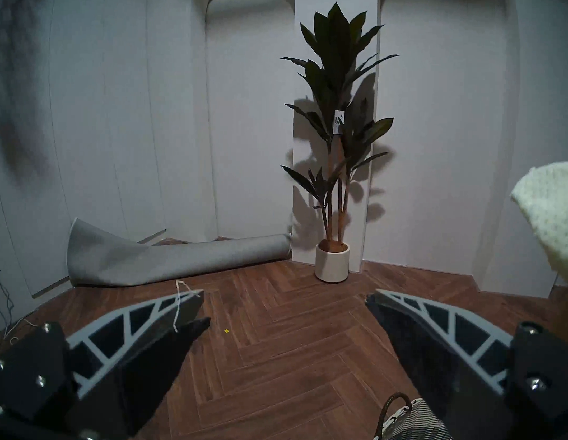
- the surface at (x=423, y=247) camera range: 67.9 inches.
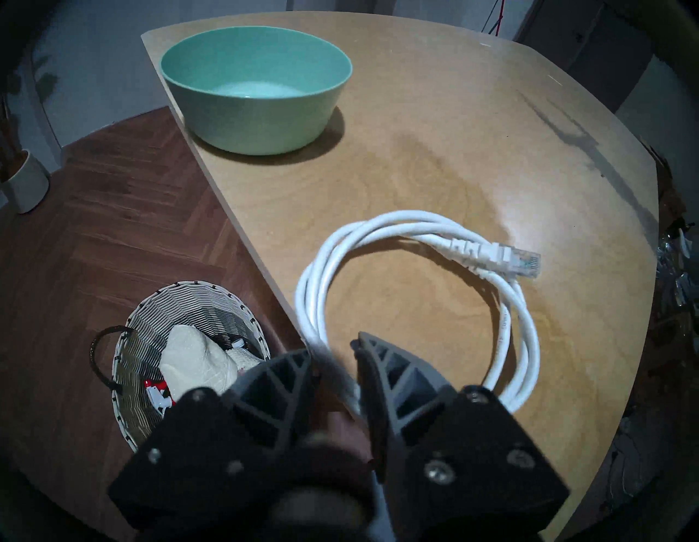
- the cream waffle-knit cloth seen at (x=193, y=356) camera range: 21.8 inches.
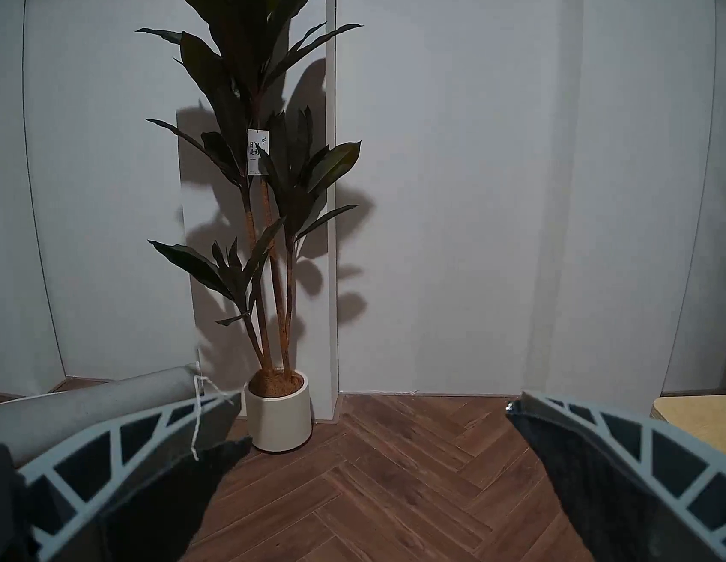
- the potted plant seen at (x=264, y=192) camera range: 48.5 inches.
